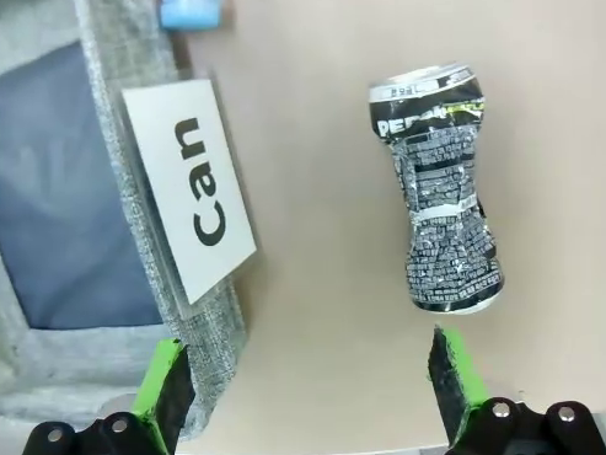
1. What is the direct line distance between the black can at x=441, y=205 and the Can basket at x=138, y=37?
0.178 m
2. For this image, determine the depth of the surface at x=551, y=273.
0.271 m
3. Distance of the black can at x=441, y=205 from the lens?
0.223 m
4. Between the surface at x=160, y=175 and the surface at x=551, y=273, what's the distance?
0.252 m
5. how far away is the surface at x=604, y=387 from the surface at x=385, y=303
0.216 m
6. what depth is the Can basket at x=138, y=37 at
0.203 m
